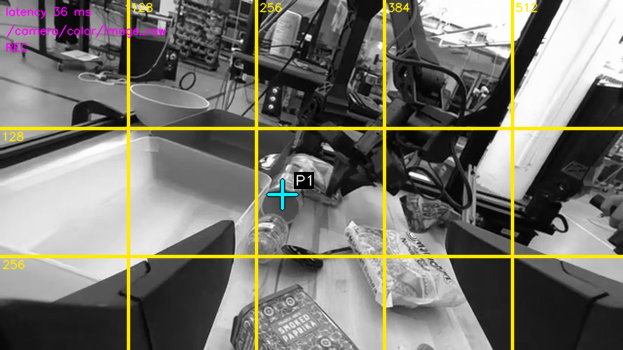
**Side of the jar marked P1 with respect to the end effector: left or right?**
left

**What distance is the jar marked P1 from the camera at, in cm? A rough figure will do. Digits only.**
44

